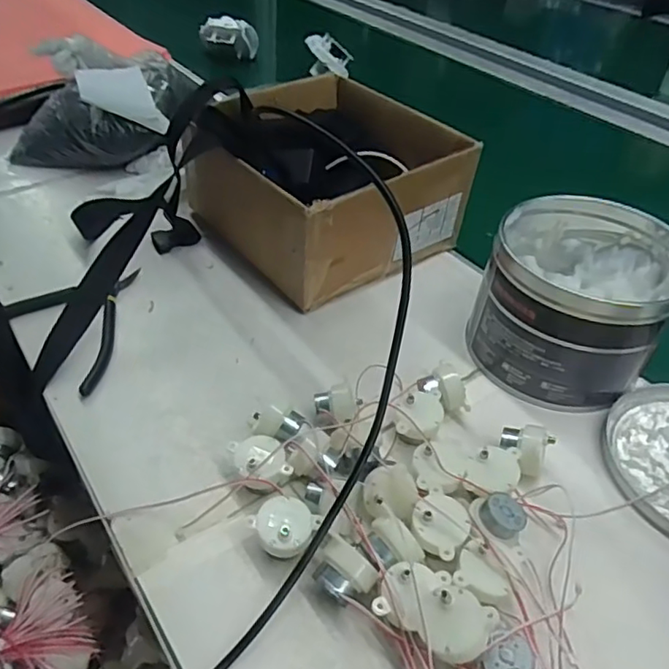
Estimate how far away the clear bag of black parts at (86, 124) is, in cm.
68.4
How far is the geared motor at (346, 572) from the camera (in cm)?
32.0
